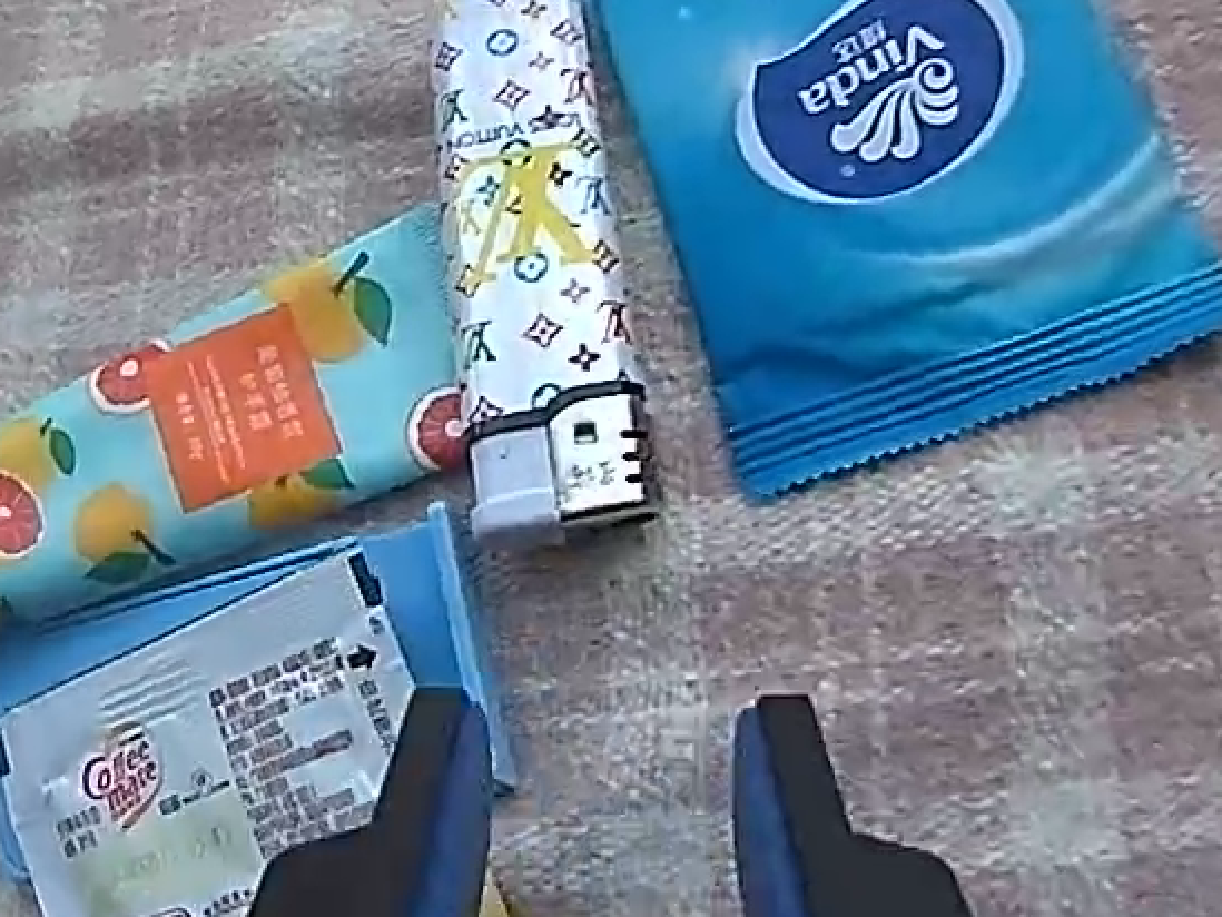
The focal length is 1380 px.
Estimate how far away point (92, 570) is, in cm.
17.5
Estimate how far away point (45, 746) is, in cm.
17.2
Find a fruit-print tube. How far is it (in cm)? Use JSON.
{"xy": [139, 464], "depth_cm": 17.8}
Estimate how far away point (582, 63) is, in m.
0.188
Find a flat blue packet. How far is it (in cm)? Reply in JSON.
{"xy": [439, 619], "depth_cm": 16.7}
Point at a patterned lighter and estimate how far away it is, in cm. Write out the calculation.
Pixel: (528, 274)
Opposite edges: (449, 265), (617, 246)
Span in the image = √((617 − 449)² + (265 − 246)²) = 169 px
Real span ≈ 2.2 cm
Distance from the camera = focal length × real span ÷ span in the image = 1380 × 2.2 ÷ 169 = 18.0 cm
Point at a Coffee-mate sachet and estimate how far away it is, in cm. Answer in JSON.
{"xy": [205, 809], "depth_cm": 16.3}
